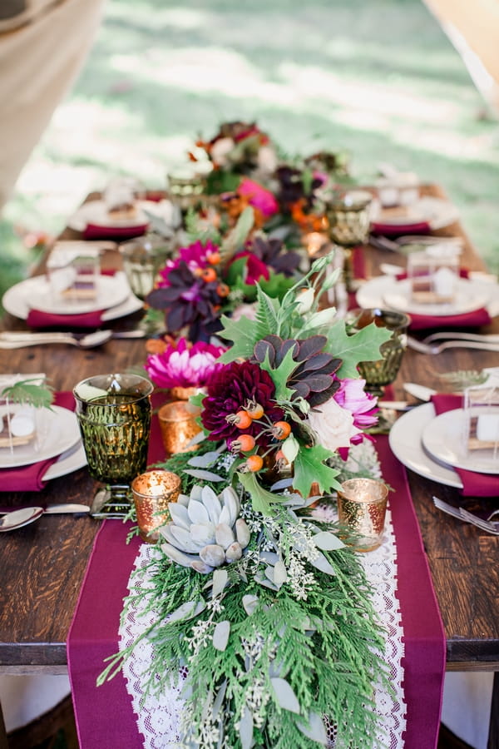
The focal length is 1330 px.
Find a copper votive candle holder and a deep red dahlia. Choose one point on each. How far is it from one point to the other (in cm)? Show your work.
Copper votive candle holder: pixel (363, 511), depth ≈ 145.3 cm
Deep red dahlia: pixel (235, 399), depth ≈ 139.1 cm
Offset across the image ≈ 18.7 cm
Depth offset = 145.3 − 139.1 = 6.2 cm
Distance = √(offset across the image² + depth offset²) = √(18.7² + 6.2²) = 19.7 cm
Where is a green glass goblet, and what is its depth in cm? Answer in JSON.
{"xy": [115, 434], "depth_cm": 151.0}
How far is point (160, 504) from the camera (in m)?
1.44
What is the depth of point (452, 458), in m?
1.59
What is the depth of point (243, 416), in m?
1.37
